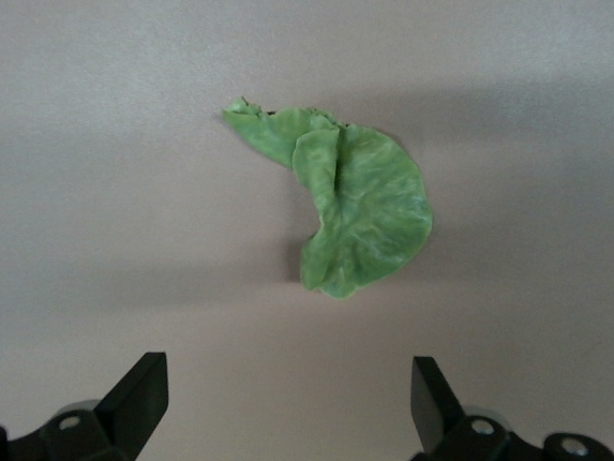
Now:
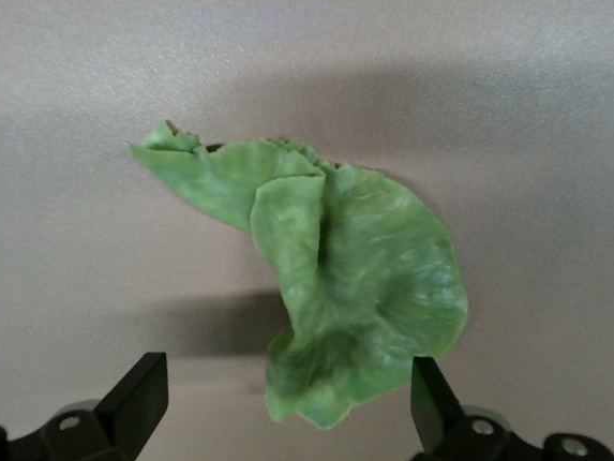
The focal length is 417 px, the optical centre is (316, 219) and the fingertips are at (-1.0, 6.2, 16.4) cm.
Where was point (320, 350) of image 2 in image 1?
[335, 244]
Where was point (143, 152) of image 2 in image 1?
[228, 115]
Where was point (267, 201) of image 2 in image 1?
[303, 145]
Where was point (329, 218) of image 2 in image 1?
[341, 158]
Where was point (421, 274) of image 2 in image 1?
[401, 197]
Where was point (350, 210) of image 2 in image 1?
[355, 151]
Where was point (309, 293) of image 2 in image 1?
[329, 200]
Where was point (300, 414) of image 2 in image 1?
[322, 290]
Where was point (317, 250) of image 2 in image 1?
[334, 176]
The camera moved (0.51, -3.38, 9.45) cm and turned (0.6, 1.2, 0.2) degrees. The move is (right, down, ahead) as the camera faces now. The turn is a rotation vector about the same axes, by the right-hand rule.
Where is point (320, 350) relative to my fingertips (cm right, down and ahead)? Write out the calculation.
Match in image 1: (335, 244)
Lens distortion: small
With the camera's turn undone = (335, 244) rotated by (-0.6, -1.2, -0.2) degrees = (326, 248)
Disparity in y = 248 - 350 = -102 px
Pixels from centre = 248 - 219 = 29 px
Depth = (focal length · move down - pixels from centre · move ahead) / disparity = (417 · (-3.38) - 29 · 9.45) / (-102) = (-1409.46 - 274.05) / (-102) = -1683.51 / (-102) = 16.5 cm
Right of the camera = (x - centre x) · depth / focal length = (320 - 316) · 16.5 / 417 = 0.2 cm
Down from the camera = (y - centre y) · depth / focal length = (350 - 219) · 16.5 / 417 = 5.2 cm
From the fingertips = (right, down, depth) - fingertips = (0.2, 5.2, 16.5) - (-1.0, 6.2, 16.4) = (1.2, -1.0, 0.1) cm
Between the fingers? yes
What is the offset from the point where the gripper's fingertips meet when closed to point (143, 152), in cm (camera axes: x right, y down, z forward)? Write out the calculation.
Match in image 1: (228, 115)
Lens distortion: small
With the camera's turn undone = (228, 115) rotated by (-0.6, -1.2, -0.2) degrees = (219, 119)
Disparity in x = 219 - 143 = 76 px
Pixels from centre = 219 - 316 = -97 px
Depth = (focal length · move right - pixels from centre · move ahead) / disparity = (417 · 0.51 - (-97) · 9.45) / 76 = (212.67 - (-916.65)) / 76 = 1129.32 / 76 = 14.9 cm
Right of the camera = (x - centre x) · depth / focal length = (143 - 316) · 14.9 / 417 = -6.2 cm
Down from the camera = (y - centre y) · depth / focal length = (152 - 219) · 14.9 / 417 = -2.4 cm
From the fingertips = (right, down, depth) - fingertips = (-6.2, -2.4, 14.9) - (-1.0, 6.2, 16.4) = (-5.2, -8.6, -1.5) cm
Between the fingers? no
